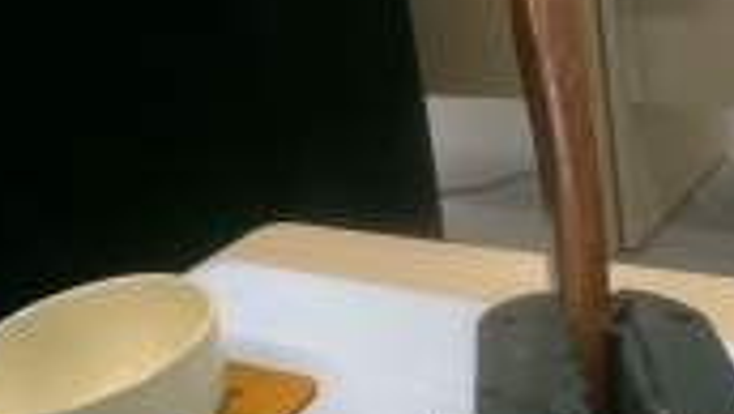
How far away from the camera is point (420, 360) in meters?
0.483

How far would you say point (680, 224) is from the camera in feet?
6.614

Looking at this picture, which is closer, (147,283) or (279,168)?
(147,283)

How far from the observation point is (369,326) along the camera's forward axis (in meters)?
0.532

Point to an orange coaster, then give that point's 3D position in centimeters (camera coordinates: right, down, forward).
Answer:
(245, 399), at (-6.1, 9.9, 48.3)

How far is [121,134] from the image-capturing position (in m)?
1.242

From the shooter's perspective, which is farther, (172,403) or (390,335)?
(390,335)

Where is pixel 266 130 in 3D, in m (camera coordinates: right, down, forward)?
(-0.141, -0.109, 1.421)

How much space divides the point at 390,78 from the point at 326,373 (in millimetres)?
1135

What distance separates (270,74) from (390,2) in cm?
27.5

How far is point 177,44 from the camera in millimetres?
1300

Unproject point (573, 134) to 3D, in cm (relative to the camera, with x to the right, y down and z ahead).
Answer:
(1.9, -0.7, 8.4)

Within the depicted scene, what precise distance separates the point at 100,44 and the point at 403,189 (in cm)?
60.2

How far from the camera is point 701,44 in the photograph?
1659 mm

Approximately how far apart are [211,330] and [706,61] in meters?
1.465

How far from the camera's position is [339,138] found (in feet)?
4.997

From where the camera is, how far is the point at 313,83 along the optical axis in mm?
1474

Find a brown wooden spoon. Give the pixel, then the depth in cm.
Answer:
(561, 96), 8.5 cm

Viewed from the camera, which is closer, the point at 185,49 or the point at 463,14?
the point at 185,49
